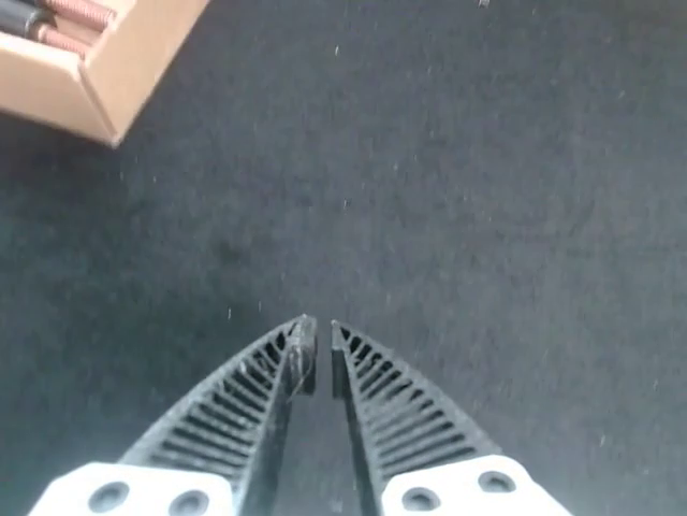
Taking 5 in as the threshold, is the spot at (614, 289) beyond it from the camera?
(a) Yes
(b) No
a
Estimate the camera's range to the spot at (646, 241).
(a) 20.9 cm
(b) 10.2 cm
a
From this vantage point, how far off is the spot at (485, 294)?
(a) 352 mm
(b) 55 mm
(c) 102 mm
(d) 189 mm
d
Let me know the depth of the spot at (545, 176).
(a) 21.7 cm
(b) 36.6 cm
a
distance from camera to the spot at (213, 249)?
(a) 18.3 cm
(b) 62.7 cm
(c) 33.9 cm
a
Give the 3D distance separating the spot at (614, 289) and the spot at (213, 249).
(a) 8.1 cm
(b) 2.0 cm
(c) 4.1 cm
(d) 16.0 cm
d
